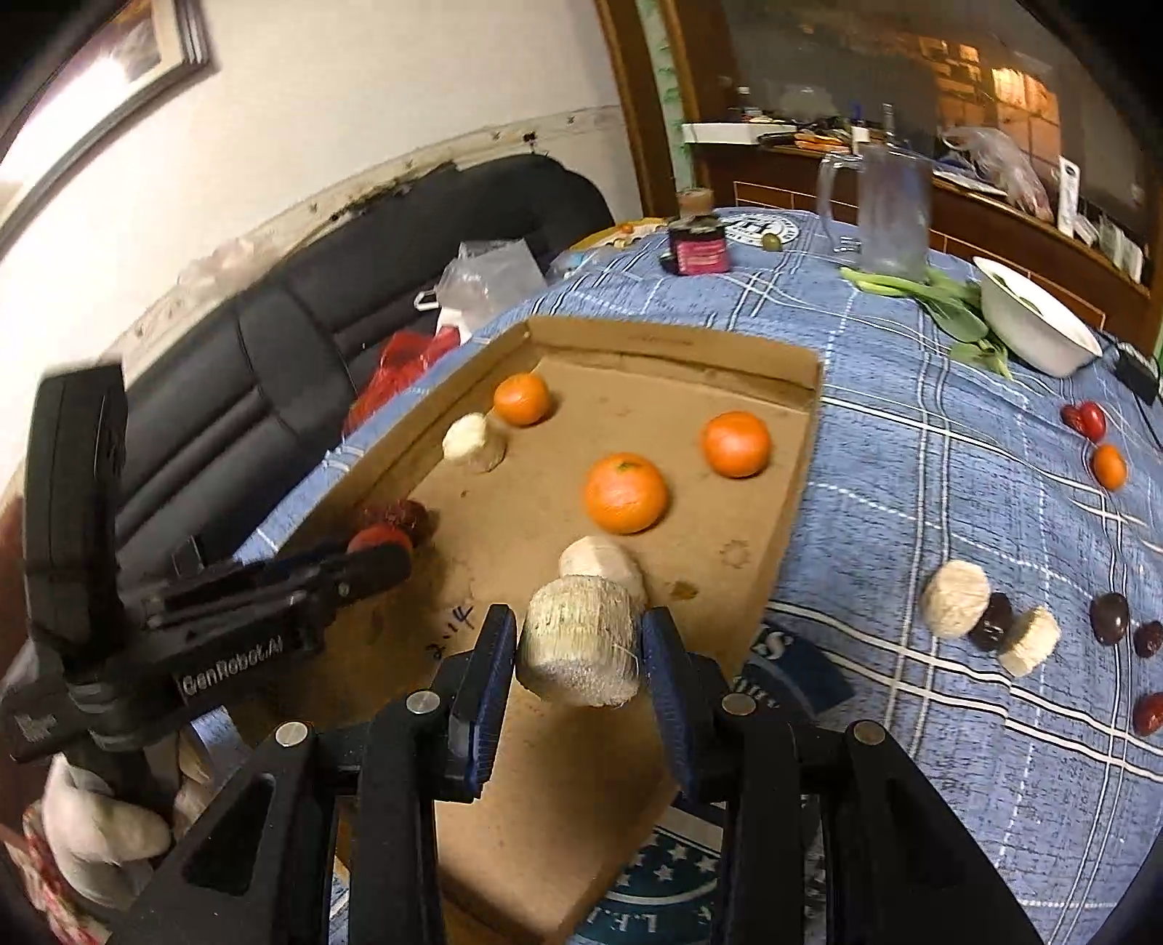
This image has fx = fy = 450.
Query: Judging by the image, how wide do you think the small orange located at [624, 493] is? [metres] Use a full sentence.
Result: The small orange located at [624, 493] has a width of 0.035 m.
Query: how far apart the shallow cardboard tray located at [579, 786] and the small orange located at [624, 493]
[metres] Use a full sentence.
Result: The straight-line distance between the shallow cardboard tray located at [579, 786] and the small orange located at [624, 493] is 0.115 m.
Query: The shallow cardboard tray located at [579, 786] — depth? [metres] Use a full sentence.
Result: In this image, the depth of the shallow cardboard tray located at [579, 786] is roughly 0.132 m.
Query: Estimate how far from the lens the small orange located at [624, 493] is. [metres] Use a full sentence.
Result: Seen from the camera, the small orange located at [624, 493] lies at a depth of 0.182 m.
